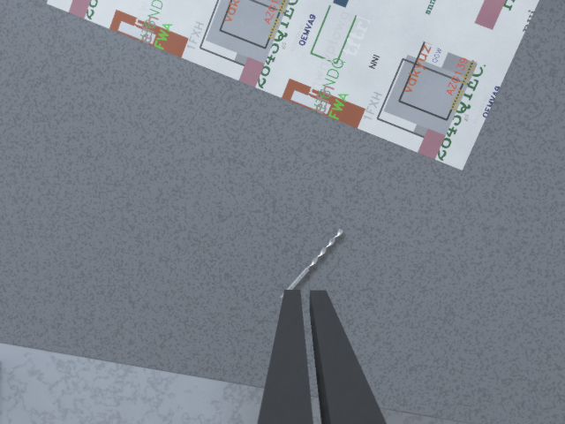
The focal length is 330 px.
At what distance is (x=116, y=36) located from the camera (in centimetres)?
22.3

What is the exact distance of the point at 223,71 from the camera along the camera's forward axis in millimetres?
220

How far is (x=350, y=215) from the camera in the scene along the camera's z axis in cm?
21.9

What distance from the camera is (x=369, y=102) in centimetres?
21.4

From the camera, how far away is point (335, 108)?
21.6cm

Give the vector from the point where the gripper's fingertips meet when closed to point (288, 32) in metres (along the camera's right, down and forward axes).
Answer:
(-0.006, -0.154, 0.067)

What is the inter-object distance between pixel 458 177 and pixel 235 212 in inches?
5.77

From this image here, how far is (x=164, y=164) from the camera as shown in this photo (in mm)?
226

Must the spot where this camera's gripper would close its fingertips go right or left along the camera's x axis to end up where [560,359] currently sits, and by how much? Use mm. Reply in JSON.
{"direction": "right", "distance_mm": 169}

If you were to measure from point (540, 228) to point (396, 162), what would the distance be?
99mm

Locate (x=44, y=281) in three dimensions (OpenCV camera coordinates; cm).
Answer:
(-16.9, 4.9, 23.6)

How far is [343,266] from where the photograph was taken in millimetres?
221

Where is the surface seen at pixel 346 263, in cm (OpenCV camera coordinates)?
(4.2, 3.4, 22.1)

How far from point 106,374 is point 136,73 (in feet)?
4.08

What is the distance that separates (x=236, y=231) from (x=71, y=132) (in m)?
0.13

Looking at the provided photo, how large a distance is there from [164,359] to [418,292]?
180 mm

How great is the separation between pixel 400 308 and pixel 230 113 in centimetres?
17.1

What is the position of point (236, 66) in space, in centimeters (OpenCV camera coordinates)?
(-3.0, -9.5, 21.9)

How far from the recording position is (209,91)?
22.1 centimetres

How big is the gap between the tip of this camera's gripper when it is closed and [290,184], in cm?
9.2

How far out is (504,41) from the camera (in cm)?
20.7
